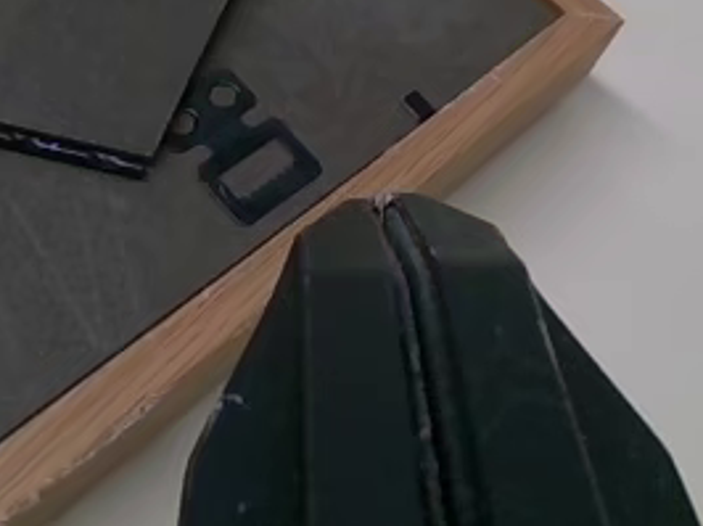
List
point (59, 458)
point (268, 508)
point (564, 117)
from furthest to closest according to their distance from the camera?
1. point (564, 117)
2. point (59, 458)
3. point (268, 508)

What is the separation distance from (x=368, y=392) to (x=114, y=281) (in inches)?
3.87

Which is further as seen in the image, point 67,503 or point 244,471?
point 67,503

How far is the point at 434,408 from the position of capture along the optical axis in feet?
0.22

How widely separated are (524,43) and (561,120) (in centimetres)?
2.2

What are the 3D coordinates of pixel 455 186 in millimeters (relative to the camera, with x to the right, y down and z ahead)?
(20, -15, 200)

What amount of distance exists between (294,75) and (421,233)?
4.27 inches

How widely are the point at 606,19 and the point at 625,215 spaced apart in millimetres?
39

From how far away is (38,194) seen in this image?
0.16 m

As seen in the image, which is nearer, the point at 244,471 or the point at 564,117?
the point at 244,471

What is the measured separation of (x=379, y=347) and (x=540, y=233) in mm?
136

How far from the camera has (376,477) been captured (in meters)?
0.06

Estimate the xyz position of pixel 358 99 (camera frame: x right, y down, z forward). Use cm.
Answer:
(0.1, -3.0, 18.6)

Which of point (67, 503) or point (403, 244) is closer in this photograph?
point (403, 244)

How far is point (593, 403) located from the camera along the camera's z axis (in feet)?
0.23

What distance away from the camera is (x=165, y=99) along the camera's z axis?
0.17 metres

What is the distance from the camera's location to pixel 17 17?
0.18 metres

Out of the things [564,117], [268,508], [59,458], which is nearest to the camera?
[268,508]

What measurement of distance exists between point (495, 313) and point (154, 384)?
0.297ft

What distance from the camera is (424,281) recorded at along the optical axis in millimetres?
76

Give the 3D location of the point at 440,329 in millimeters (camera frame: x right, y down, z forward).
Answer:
(6, 4, 71)

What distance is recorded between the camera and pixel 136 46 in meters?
0.18

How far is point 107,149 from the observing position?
0.17m
